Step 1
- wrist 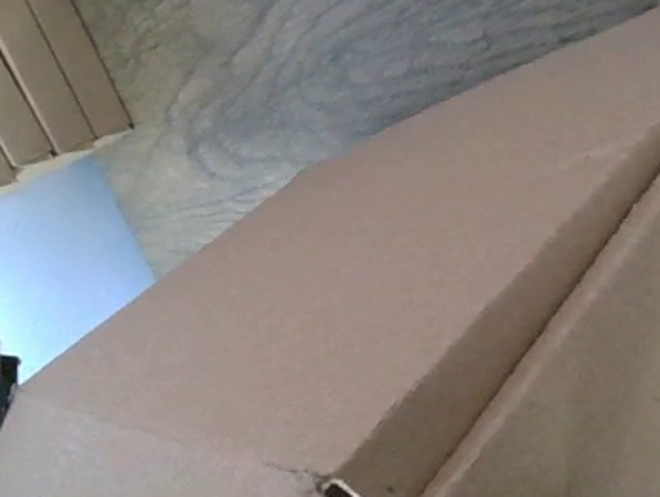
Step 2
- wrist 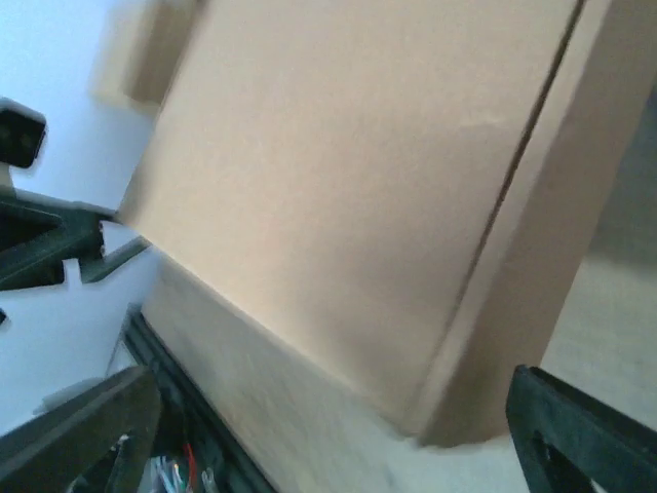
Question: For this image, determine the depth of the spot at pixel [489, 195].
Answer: I'd estimate 3.9 in.

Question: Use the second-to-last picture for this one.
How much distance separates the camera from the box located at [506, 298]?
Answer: The box located at [506, 298] sits about 4.2 in away.

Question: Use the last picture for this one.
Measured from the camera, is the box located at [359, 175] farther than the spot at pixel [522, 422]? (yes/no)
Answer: yes

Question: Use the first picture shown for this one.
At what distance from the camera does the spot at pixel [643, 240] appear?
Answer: Somewhere near 4.5 in.

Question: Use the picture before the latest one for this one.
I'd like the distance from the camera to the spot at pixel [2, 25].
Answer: Around 21.6 in.

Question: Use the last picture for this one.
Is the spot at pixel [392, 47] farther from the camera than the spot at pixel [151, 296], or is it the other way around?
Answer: The spot at pixel [151, 296], it's more distant.

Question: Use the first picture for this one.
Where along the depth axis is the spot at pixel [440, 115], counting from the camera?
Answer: It's about 11.1 in away.

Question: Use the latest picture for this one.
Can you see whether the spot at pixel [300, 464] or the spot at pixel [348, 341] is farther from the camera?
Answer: That would be the spot at pixel [300, 464].

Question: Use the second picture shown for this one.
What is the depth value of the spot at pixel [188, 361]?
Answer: Depth: 21.2 in.

